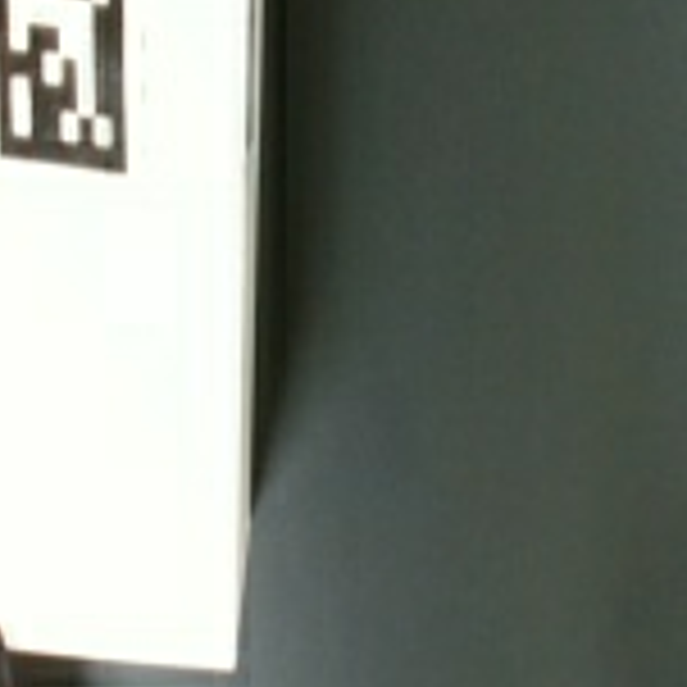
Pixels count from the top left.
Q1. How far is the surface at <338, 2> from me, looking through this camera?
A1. 13.9 centimeters

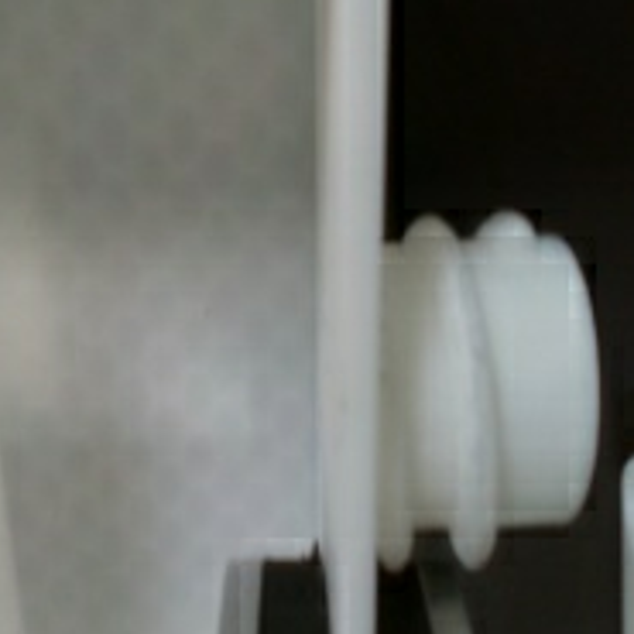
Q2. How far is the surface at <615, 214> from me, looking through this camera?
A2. 9.6 centimeters

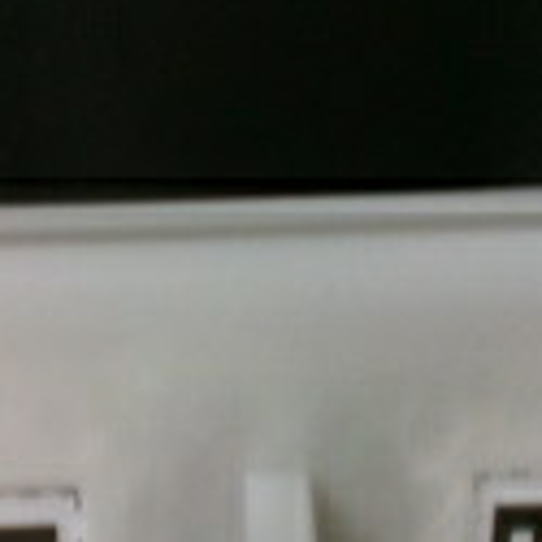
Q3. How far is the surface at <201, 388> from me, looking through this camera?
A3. 10.3 centimeters

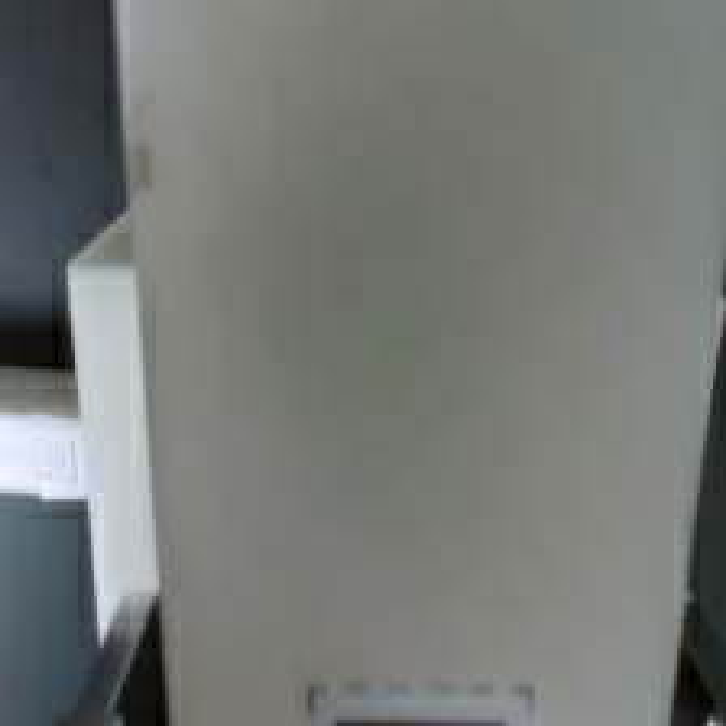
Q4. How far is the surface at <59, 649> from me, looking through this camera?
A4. 25.7 centimeters

